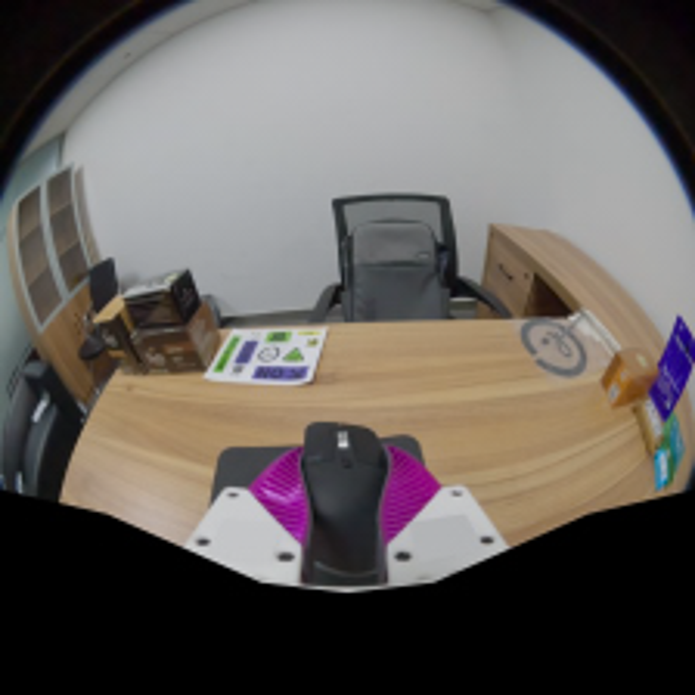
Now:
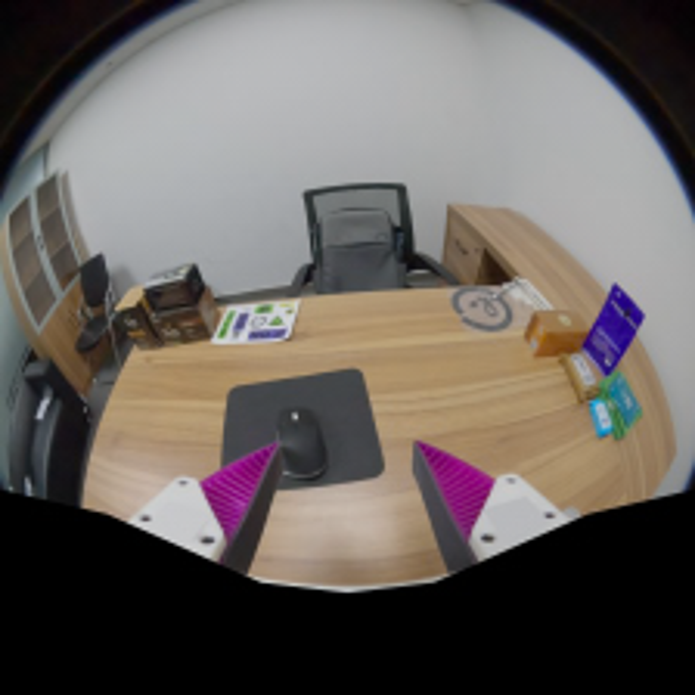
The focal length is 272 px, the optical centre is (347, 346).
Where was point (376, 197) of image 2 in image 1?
[416, 209]
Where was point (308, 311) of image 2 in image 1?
[338, 344]
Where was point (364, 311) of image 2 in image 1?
[415, 348]
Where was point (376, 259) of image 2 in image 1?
[418, 281]
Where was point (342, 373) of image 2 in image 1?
[390, 442]
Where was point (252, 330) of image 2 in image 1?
[261, 365]
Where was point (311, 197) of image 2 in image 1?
[341, 206]
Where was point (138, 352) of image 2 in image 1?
[120, 376]
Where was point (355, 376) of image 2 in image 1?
[411, 450]
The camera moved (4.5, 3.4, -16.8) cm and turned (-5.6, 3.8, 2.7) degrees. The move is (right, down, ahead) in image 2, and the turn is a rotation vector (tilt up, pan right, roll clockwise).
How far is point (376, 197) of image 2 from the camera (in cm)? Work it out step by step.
In image 1: (416, 209)
Lens distortion: too large to triangulate
Depth by eye: about 97.8 cm
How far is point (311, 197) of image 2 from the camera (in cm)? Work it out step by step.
In image 1: (341, 206)
Lens distortion: too large to triangulate
Depth by eye: about 96.1 cm
